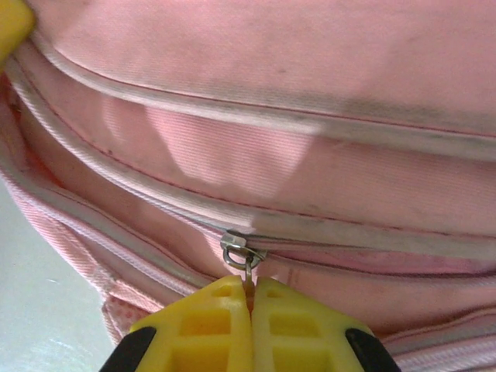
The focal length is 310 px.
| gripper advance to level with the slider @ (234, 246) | 0.7 cm |
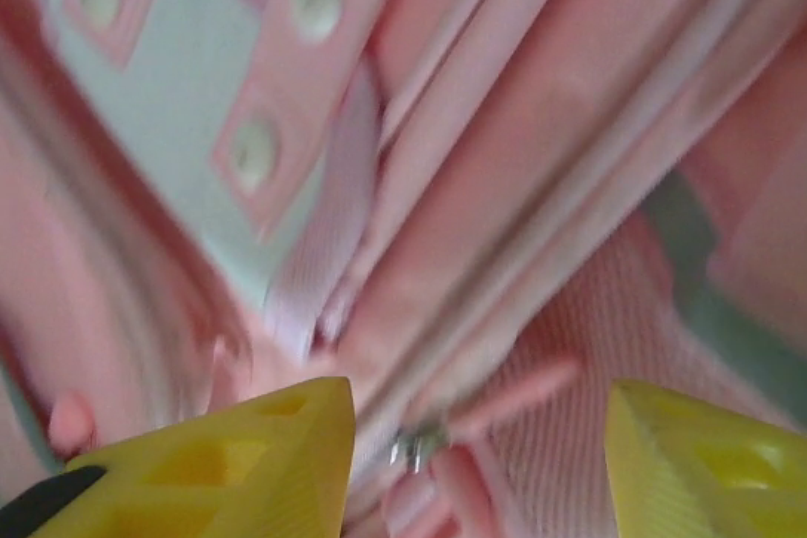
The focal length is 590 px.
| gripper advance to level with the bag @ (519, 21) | 2.1 cm |
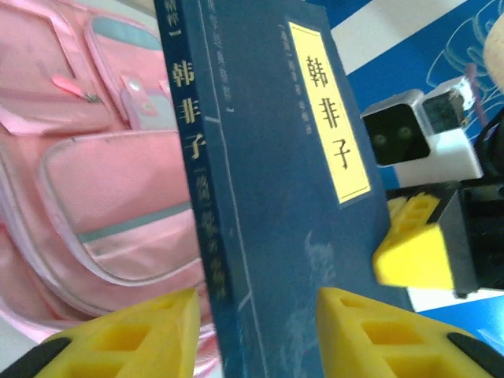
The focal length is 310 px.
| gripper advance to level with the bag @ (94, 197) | 16.3 cm |
